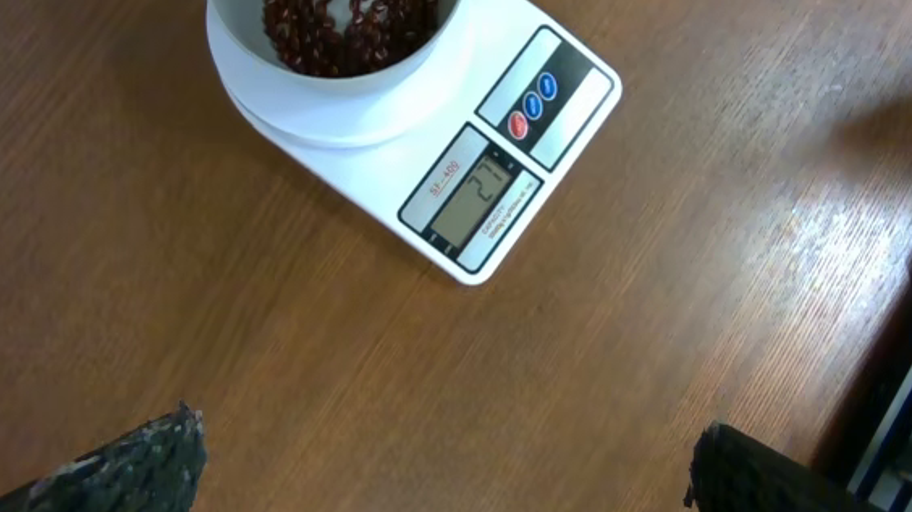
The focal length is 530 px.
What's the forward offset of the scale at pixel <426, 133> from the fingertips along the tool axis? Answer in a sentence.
Counting only the direction the gripper points, the scale at pixel <426, 133> is ahead of the jaw tips by 222 mm.
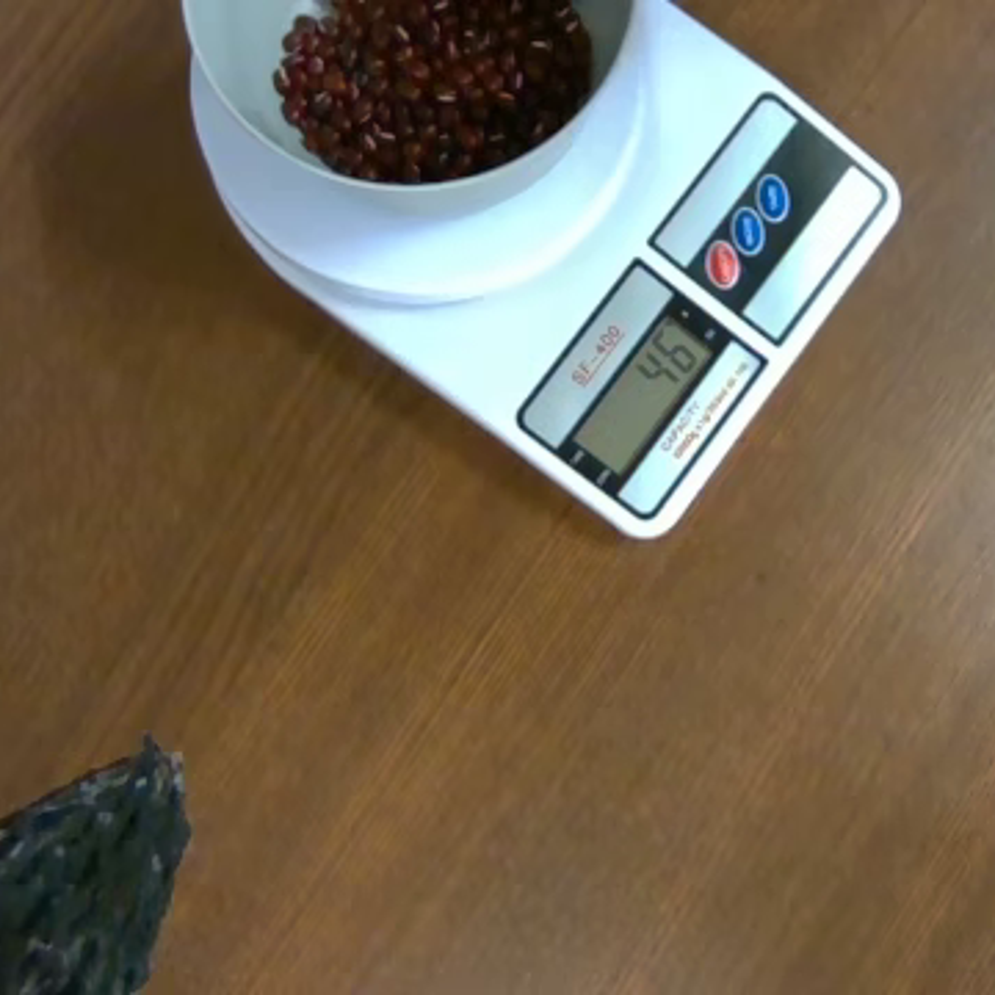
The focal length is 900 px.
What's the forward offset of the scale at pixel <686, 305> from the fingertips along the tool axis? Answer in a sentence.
Counting only the direction the gripper points, the scale at pixel <686, 305> is ahead of the jaw tips by 224 mm.
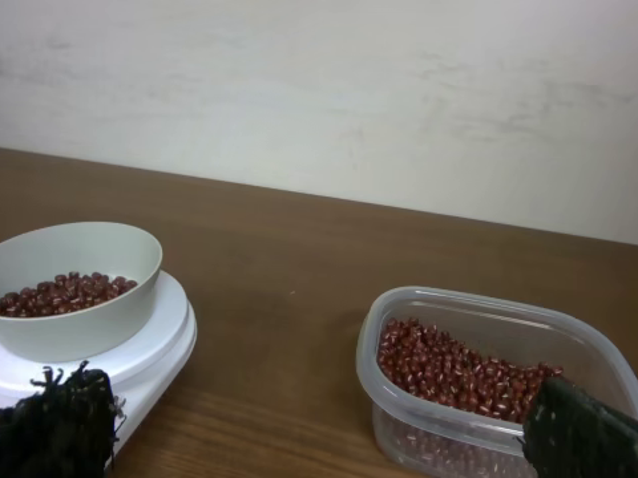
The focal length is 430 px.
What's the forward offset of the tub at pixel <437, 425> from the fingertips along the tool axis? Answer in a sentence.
Counting only the direction the gripper points, the tub at pixel <437, 425> is ahead of the jaw tips by 89 mm.
